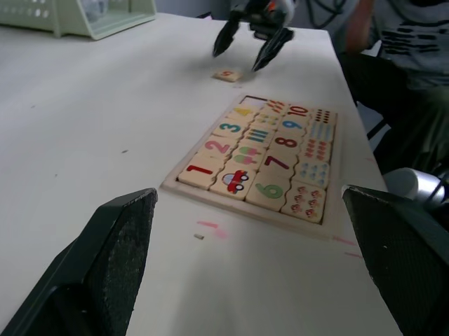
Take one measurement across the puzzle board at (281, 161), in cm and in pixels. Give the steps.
Physical span ≈ 13.0 cm
Edge pixels: (202, 136), (339, 179)
Span in the image = √((339 - 202)² + (179 - 136)²) = 144 px
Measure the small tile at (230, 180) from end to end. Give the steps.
Physical span ≈ 2.7 cm
Edge pixels: (217, 176), (249, 186)
Span in the image = √((249 - 217)² + (186 - 176)²) = 34 px
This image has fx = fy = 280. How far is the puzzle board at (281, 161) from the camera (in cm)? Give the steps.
Depth = focal length × physical span / span in the image = 280 × 13.0 / 144 = 25.3 cm
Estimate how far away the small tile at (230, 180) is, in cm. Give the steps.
Depth = focal length × physical span / span in the image = 280 × 2.7 / 34 = 22.2 cm
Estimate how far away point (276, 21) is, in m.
0.396
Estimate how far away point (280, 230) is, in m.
0.186
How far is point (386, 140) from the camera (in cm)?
87.7
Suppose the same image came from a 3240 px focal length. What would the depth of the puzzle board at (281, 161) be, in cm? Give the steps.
Depth = focal length × physical span / span in the image = 3240 × 13.0 / 144 = 292.5 cm
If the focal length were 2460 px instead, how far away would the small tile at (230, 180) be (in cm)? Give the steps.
Depth = focal length × physical span / span in the image = 2460 × 2.7 / 34 = 195.4 cm
